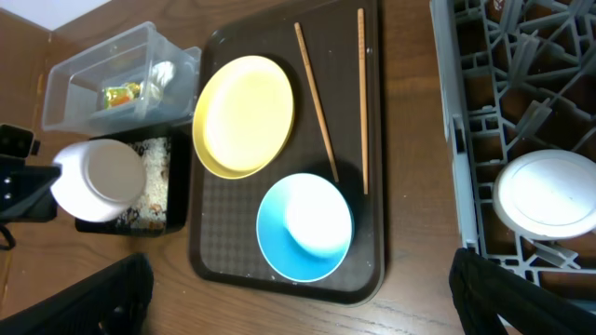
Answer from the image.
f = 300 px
Q1. Would cropping away the right half of the photo leave the white cup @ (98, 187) in it?
A1. Yes.

Q2. Swiping the white cup toward the gripper: right or left, from the camera's view?
A2. Right.

